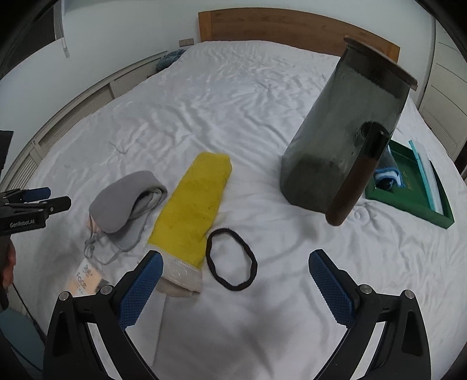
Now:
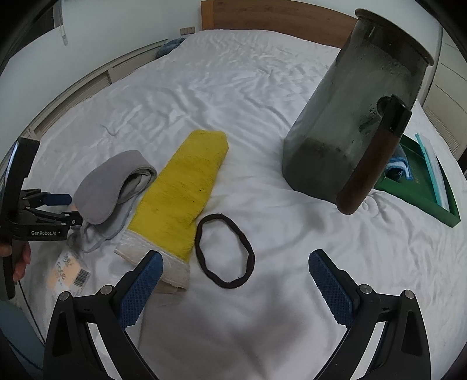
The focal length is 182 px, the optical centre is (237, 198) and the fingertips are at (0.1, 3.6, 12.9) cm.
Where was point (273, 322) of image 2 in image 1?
[274, 319]
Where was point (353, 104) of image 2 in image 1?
[345, 124]
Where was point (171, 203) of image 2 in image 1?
[184, 220]
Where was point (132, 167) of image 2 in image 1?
[145, 186]
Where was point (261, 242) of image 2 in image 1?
[262, 251]
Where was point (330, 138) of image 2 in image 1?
[325, 153]
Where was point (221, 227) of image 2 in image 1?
[228, 239]
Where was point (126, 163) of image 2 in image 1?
[139, 182]
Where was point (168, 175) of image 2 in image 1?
[180, 196]
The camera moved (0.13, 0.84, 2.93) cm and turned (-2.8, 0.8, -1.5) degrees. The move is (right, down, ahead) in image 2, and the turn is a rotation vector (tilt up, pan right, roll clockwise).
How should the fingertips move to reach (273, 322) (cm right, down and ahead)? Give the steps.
In image 1: (274, 319)
Lens distortion: too large to triangulate
Estimated depth ≈ 12.1 cm
Right of the camera ≈ 3.0 cm
Down from the camera ≈ 10.2 cm
Offset = (right, down, depth) - fingertips = (3.0, 10.2, 12.1) - (0.1, 3.6, 12.9) = (2.9, 6.6, -0.8) cm
Between the fingers? no
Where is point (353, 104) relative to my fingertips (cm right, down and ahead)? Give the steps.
In image 1: (345, 124)
Lens distortion: too large to triangulate
Estimated depth ≈ 11.7 cm
Right of the camera ≈ 10.1 cm
Down from the camera ≈ -8.0 cm
Offset = (right, down, depth) - fingertips = (10.1, -8.0, 11.7) - (0.1, 3.6, 12.9) = (10.0, -11.6, -1.2) cm
Between the fingers? no
